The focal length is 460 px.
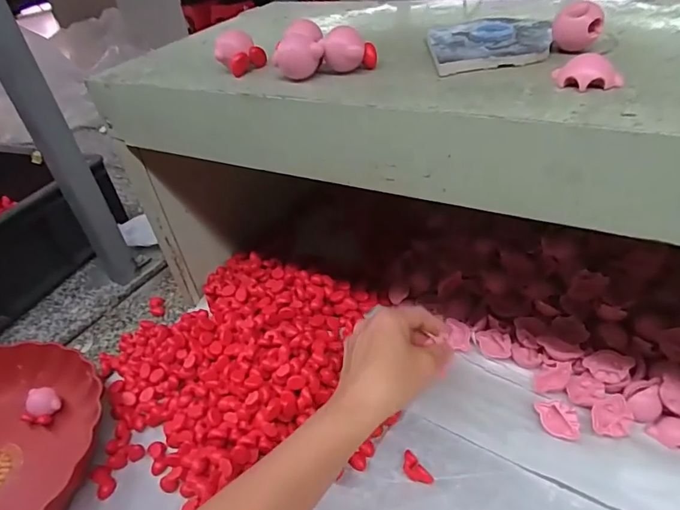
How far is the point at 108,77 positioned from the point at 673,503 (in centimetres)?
56.0

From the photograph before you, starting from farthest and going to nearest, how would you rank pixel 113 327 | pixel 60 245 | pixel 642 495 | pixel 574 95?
1. pixel 60 245
2. pixel 113 327
3. pixel 642 495
4. pixel 574 95

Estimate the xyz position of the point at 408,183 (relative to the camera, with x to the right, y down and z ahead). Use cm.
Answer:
(4.4, -4.6, 29.6)

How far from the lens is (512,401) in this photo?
411mm

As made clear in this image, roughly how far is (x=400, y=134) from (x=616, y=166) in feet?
0.385

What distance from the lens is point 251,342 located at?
0.457m

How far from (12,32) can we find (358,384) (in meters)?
0.476

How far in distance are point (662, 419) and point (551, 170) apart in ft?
0.876

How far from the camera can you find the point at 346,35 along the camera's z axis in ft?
1.018

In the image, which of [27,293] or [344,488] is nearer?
[344,488]

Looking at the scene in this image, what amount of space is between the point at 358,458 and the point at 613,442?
20.7 cm

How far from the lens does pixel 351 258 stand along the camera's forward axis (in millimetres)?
579

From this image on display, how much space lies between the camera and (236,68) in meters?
0.345

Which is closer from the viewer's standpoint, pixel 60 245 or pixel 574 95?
pixel 574 95

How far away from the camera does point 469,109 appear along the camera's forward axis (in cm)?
25.7

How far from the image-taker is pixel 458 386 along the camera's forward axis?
0.433 meters

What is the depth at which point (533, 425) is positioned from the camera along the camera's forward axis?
393 mm

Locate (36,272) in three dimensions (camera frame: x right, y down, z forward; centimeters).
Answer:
(-40.4, 2.4, 61.2)

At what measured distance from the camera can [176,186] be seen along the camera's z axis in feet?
1.583

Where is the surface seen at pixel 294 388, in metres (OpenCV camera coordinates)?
(-0.042, 0.124, 0.425)

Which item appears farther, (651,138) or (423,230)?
(423,230)

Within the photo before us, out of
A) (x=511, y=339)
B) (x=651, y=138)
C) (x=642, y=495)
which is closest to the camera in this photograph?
(x=651, y=138)

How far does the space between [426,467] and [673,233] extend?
26.3 centimetres
